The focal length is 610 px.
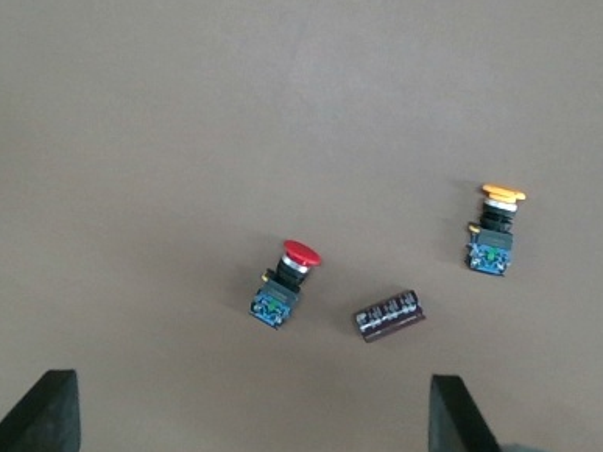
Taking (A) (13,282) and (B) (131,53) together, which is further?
(A) (13,282)

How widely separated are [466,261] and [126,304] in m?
0.337

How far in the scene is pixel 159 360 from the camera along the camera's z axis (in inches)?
24.28

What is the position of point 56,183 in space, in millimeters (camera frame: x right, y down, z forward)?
(-245, -43, 601)

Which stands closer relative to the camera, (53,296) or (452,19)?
(452,19)

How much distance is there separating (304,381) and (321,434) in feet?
0.183

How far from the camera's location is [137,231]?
60.1cm

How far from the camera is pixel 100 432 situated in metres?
0.631

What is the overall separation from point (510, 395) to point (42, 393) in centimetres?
54.2

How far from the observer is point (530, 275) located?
58.2cm

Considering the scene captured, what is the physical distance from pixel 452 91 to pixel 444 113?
22mm

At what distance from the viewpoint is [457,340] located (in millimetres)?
594

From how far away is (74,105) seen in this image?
0.590 meters

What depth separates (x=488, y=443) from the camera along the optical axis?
0.395ft

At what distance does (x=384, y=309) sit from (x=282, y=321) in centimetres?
9.6

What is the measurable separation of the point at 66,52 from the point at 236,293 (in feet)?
0.961

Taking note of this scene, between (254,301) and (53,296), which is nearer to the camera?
(254,301)

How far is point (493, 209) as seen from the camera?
554 mm

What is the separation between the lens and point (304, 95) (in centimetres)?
57.4

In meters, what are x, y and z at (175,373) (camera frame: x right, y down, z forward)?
(-0.126, 0.146, 0.617)

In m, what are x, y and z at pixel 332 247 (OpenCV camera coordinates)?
(0.030, 0.020, 0.591)
